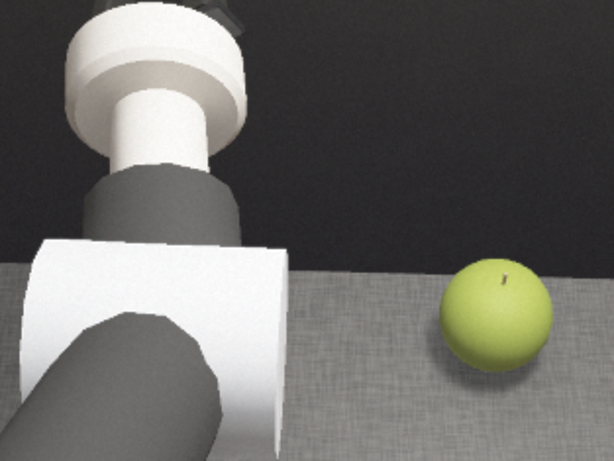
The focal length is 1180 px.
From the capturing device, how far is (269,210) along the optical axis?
48.06 inches

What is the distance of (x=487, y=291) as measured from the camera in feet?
2.295

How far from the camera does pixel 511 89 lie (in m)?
1.078

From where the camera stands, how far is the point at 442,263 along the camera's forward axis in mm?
1281

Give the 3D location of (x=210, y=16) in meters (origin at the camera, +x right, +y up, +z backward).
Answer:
(-0.044, 0.098, -0.559)

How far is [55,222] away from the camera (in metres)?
1.245

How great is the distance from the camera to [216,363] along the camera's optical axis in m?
0.440

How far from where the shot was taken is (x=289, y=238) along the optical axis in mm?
1254

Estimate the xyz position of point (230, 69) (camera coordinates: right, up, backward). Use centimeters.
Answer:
(-3.4, 7.3, -54.7)

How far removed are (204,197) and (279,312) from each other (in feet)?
0.248

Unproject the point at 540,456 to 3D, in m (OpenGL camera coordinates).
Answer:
(0.141, -0.137, -0.700)

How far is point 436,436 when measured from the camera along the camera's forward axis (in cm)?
70.9

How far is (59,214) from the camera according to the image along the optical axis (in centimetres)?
123.5
